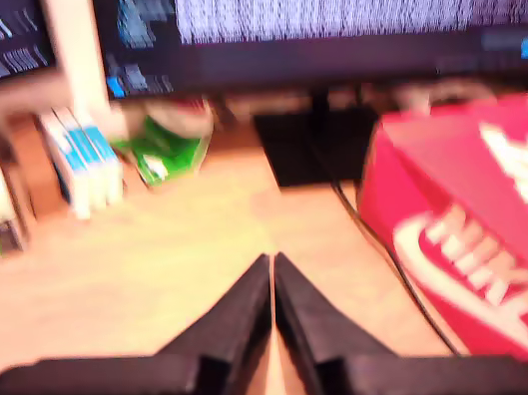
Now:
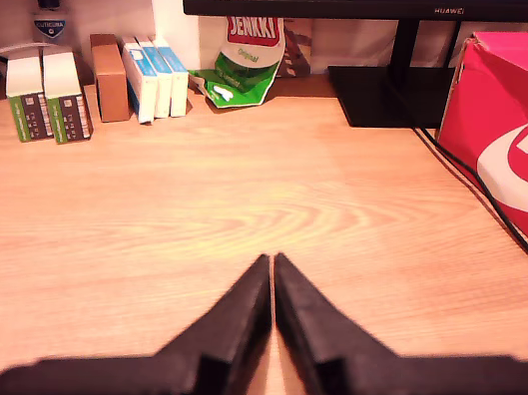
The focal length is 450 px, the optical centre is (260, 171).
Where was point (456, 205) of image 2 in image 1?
[380, 284]
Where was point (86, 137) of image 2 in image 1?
[24, 249]
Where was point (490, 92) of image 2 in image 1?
[400, 182]
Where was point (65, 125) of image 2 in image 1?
[2, 245]
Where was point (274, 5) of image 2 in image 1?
[199, 94]
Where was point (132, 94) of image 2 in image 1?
[63, 184]
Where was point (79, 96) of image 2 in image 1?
[13, 217]
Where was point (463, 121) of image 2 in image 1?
[379, 199]
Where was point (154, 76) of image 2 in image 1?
[86, 173]
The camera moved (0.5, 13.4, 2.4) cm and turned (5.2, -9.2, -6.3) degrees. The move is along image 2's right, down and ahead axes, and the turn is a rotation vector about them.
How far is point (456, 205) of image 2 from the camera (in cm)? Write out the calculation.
Same point in image 1: (380, 284)
Lens distortion: small
With the camera's turn undone = (380, 284) rotated by (-5.2, 9.2, 6.3) degrees = (449, 354)
Parallax in y = 354 - 205 = 149 px
Pixels from centre = 354 - 171 = 183 px
Depth = (focal length · move down - pixels from centre · move ahead) / parallax = (450 · 13.4 - 183 · 2.4) / 149 = (6030 - 439.2) / 149 = 5590.8 / 149 = 37.5 cm
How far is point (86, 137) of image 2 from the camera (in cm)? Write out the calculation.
Same point in image 1: (24, 249)
Lens distortion: small
With the camera's turn undone = (24, 249) rotated by (-5.2, 9.2, 6.3) degrees = (98, 264)
Parallax in y = 264 - 137 = 127 px
Pixels from centre = 264 - 171 = 93 px
Depth = (focal length · move down - pixels from centre · move ahead) / parallax = (450 · 13.4 - 93 · 2.4) / 127 = (6030 - 223.2) / 127 = 5806.8 / 127 = 45.7 cm
